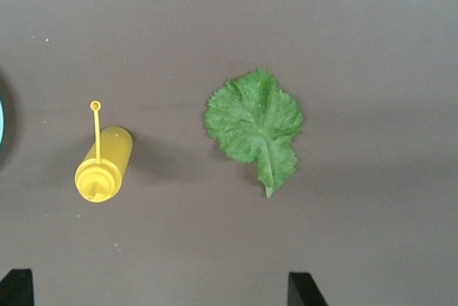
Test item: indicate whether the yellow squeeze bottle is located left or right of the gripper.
left
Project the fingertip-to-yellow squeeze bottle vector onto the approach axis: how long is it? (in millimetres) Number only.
270
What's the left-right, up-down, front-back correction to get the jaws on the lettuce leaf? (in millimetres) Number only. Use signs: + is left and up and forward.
(-93, +20, +400)
